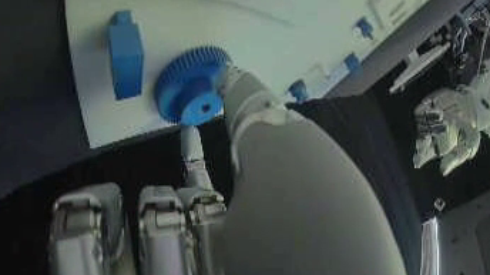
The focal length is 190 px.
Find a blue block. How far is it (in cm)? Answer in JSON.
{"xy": [124, 56], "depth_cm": 6.0}
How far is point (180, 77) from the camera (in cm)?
11.1
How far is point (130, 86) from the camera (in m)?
0.072
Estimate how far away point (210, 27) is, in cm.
10.2
